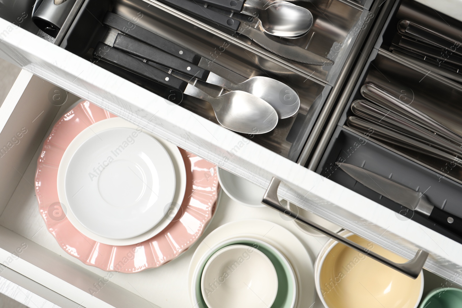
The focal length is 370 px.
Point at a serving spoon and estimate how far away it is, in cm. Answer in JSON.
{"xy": [202, 73], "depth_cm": 43.2}
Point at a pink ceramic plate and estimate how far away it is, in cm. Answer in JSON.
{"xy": [126, 254], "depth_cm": 50.8}
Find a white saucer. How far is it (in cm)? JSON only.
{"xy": [141, 208], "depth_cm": 51.9}
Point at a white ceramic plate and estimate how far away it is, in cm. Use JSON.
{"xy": [161, 207], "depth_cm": 50.5}
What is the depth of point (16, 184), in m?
0.546
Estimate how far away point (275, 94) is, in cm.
43.8
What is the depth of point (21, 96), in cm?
48.3
